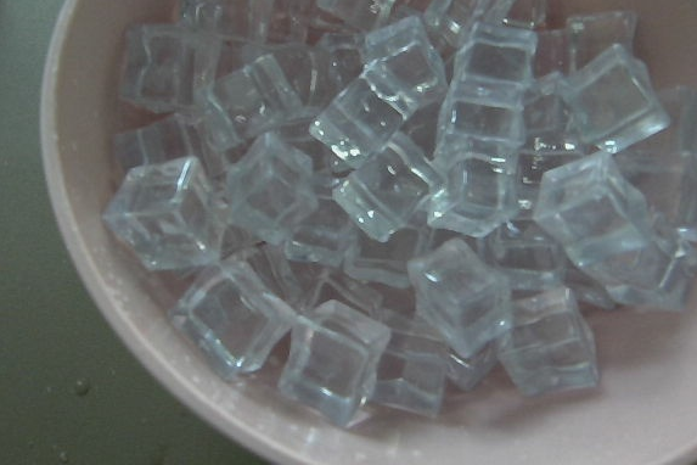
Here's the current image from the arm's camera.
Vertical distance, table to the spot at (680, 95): 7.1 cm.
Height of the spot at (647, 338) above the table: 5.9 cm.
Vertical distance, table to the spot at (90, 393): 0.0 cm.
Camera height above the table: 22.2 cm.
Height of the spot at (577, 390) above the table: 5.7 cm.
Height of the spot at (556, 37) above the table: 6.0 cm.
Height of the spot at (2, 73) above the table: 0.0 cm.
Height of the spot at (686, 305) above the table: 6.3 cm.
